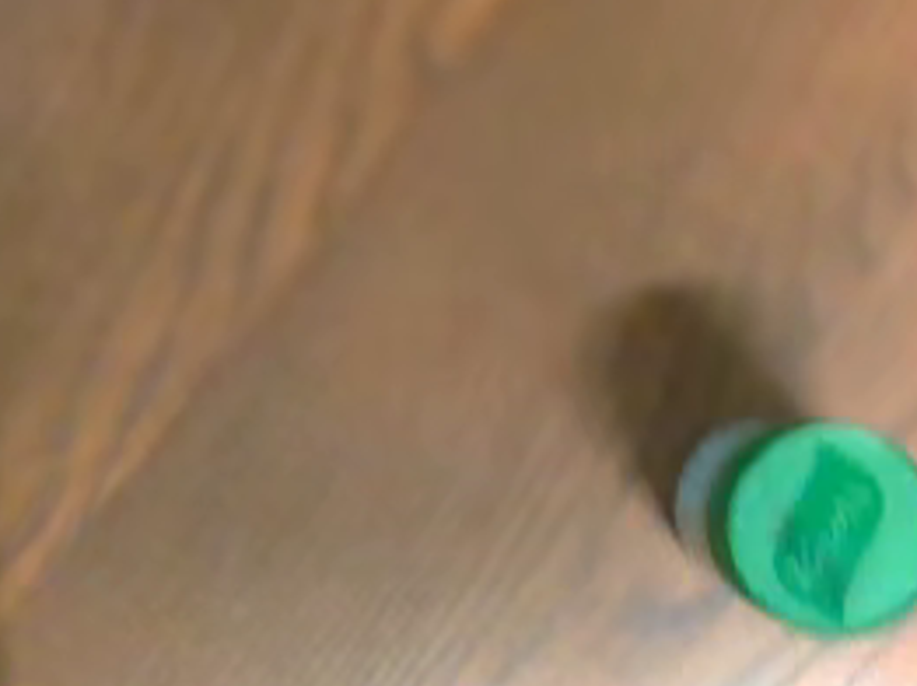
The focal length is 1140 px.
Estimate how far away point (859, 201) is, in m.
0.44
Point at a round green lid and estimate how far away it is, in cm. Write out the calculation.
Location: (824, 523)
Opposite edges: (751, 448), (910, 607)
Apparent span = √((910 − 751)² + (607 − 448)²) = 225 px
Actual span ≈ 6.6 cm
Distance = focal length × actual span ÷ apparent span = 1140 × 6.6 ÷ 225 = 33.4 cm
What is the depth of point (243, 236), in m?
0.46
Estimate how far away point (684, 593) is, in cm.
43.4
